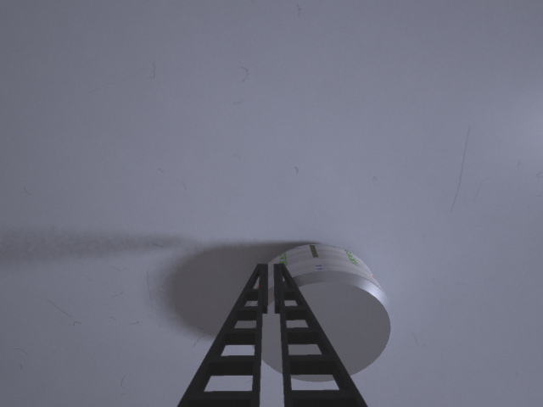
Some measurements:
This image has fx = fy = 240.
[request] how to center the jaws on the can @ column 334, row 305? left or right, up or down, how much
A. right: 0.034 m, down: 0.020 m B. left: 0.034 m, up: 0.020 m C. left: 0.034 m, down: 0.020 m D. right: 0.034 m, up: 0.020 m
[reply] A.
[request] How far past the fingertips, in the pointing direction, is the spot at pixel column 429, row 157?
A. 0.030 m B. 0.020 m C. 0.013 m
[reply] A.
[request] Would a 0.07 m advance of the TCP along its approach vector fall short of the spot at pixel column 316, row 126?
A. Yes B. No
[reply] B.
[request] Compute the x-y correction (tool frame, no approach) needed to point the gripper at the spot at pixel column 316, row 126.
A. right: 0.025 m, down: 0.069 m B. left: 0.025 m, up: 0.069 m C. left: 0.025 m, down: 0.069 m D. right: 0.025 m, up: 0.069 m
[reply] D.
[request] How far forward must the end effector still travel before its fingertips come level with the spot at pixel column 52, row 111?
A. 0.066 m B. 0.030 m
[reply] B.
